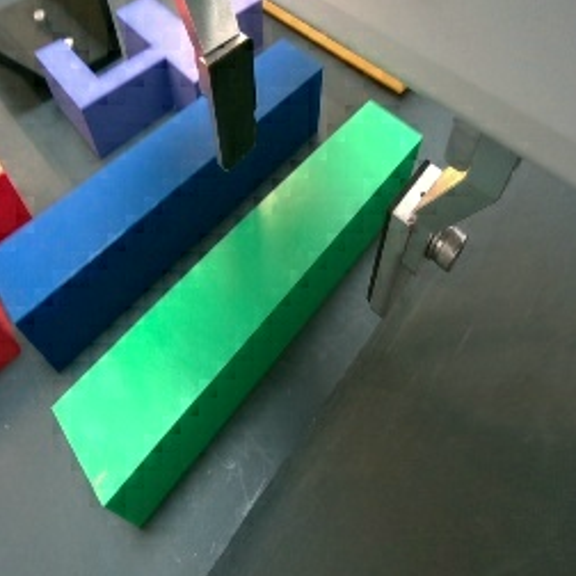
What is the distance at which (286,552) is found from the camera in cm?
11.6

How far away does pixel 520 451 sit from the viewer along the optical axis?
92mm

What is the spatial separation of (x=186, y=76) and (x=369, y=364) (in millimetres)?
183

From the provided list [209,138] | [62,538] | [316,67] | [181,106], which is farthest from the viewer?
[181,106]

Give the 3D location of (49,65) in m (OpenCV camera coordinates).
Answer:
(-0.162, -0.113, 0.237)

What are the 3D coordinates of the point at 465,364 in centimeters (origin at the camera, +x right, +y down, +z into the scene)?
(6.1, 2.0, 12.4)

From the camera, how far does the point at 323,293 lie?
0.615ft

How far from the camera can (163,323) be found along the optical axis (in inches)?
5.72

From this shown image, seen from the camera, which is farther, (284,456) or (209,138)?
(209,138)

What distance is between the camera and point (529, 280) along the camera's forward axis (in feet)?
0.434

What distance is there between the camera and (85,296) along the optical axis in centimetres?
16.5

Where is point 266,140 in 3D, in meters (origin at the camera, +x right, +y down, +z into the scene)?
(-0.013, -0.067, 0.216)

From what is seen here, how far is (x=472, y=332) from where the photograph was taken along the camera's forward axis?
0.434 ft

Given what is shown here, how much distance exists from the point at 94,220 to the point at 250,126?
0.085m

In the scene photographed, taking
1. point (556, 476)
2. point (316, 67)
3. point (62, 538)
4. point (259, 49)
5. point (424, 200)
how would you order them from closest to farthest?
1. point (556, 476)
2. point (424, 200)
3. point (62, 538)
4. point (316, 67)
5. point (259, 49)

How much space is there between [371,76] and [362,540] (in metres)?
0.263

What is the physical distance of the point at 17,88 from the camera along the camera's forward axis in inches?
10.89

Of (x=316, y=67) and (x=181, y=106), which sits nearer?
(x=316, y=67)

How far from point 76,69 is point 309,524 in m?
0.253

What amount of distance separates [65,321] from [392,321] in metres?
0.154

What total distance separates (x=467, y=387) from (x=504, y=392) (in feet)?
0.037

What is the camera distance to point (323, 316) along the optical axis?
190 mm

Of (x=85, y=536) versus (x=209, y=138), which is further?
(x=209, y=138)
